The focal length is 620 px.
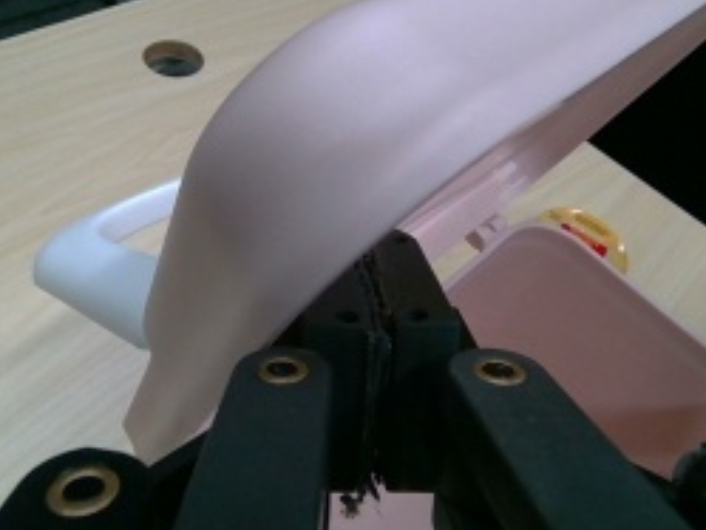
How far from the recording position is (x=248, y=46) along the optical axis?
52.7cm

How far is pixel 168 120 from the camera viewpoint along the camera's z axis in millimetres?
450

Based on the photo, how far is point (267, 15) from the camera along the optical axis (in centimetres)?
56.5

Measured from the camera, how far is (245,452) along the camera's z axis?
0.197 ft

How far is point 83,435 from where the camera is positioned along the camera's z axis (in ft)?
0.999

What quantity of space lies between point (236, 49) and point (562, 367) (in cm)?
37.1

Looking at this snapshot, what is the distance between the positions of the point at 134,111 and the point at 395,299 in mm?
414

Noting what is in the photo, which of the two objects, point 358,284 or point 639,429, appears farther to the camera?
point 639,429

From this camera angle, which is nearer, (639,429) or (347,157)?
(347,157)

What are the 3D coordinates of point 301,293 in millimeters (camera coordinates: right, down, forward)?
(-7, 4, 80)

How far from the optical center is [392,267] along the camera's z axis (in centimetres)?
9.8

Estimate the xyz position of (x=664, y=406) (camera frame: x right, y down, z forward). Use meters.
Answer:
(0.144, 0.065, 0.299)

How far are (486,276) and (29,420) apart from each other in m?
0.239

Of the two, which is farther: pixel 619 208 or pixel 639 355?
pixel 619 208

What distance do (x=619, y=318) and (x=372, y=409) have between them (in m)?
0.242

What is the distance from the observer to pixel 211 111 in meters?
0.467

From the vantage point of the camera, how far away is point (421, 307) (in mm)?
86

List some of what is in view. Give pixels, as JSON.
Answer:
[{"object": "white handle", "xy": [103, 250]}, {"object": "lid", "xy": [381, 86]}]
